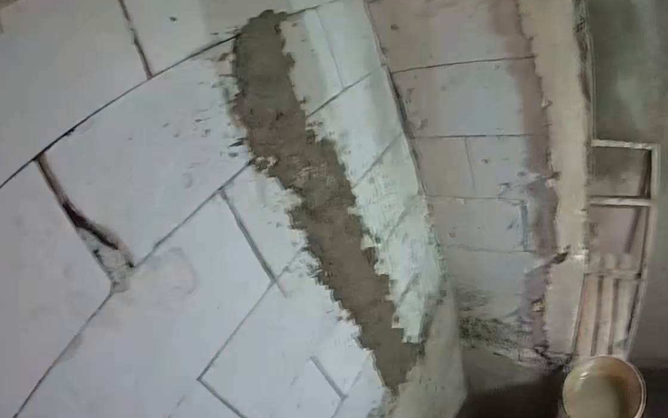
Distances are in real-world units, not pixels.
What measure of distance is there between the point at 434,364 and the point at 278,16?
1.258 metres

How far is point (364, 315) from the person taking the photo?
0.897m

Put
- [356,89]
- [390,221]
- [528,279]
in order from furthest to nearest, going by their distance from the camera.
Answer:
[528,279], [390,221], [356,89]

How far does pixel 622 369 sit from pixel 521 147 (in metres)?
0.829

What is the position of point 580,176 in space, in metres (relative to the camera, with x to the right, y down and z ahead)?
(0.612, -0.096, 0.768)

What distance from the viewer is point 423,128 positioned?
0.986 meters

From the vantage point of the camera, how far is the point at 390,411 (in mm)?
1008

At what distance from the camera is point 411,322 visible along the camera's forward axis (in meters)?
1.118

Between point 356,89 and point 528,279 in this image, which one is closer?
point 356,89

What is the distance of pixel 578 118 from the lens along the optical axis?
69.3cm

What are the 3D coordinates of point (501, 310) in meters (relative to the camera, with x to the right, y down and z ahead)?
(0.632, 0.383, 1.251)

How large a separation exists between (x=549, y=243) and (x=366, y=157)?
609mm

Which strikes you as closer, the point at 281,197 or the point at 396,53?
the point at 281,197

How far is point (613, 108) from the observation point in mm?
1471

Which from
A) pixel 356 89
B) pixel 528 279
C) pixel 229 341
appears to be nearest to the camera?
pixel 229 341

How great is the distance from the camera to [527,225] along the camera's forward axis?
3.208ft

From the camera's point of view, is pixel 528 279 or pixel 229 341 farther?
pixel 528 279

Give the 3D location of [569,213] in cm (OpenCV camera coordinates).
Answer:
(63.8, 0.1, 85.1)

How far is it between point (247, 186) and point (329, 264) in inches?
10.64

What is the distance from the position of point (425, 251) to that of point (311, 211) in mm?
597

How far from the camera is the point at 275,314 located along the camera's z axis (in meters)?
0.653

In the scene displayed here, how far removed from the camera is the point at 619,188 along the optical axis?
1585mm

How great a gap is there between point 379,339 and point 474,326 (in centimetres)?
64.0
